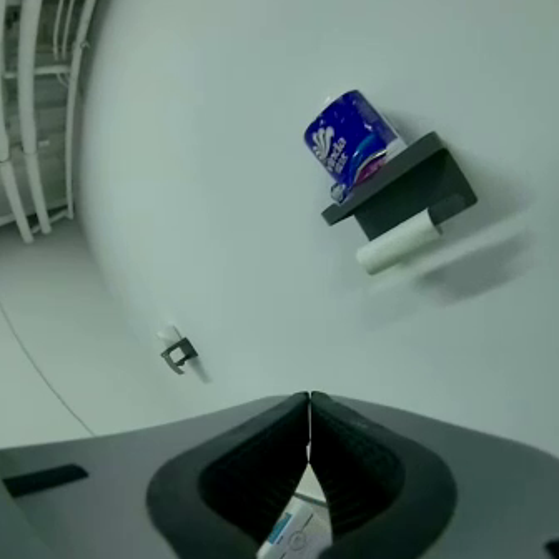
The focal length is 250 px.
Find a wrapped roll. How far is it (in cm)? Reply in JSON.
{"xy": [350, 143], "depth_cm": 26.8}
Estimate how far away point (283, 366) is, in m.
0.681
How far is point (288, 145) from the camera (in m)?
0.424
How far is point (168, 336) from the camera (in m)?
1.019
